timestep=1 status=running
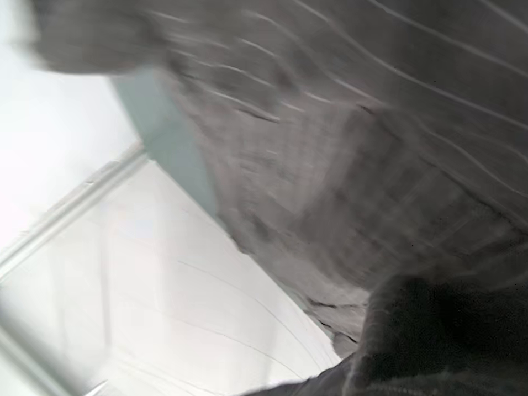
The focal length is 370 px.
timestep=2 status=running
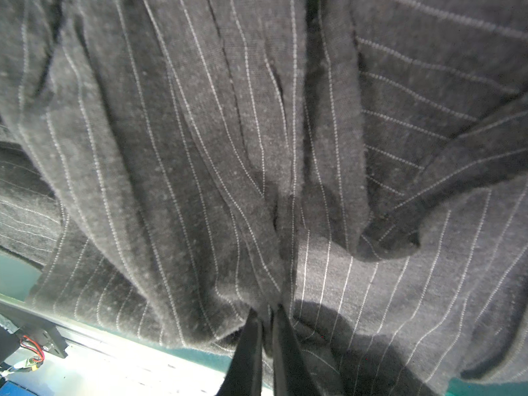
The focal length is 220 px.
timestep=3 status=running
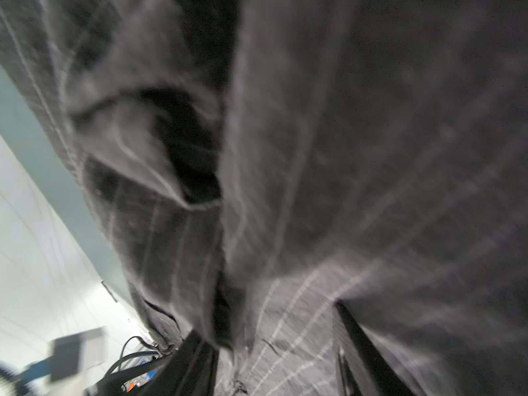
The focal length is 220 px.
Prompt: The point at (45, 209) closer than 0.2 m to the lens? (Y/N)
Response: N.

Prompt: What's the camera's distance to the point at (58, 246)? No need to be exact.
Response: 0.52 m.

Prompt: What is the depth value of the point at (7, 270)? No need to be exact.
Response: 0.47 m.

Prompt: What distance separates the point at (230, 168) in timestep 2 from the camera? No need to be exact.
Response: 0.10 m.

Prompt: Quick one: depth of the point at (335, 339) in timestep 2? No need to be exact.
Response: 0.15 m.

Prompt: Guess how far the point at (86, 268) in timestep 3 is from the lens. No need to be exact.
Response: 0.59 m.

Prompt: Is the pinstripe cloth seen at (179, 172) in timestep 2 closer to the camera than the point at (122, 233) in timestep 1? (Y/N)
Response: Y.

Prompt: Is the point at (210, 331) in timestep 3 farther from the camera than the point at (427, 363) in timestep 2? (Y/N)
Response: N.

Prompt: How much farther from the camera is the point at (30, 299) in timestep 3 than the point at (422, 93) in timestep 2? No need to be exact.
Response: 0.44 m.

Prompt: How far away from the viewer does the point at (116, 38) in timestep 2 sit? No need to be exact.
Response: 0.07 m.

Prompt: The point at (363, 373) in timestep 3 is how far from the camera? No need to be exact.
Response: 0.06 m.

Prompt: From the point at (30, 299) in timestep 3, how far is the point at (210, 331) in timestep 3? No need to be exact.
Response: 0.69 m.

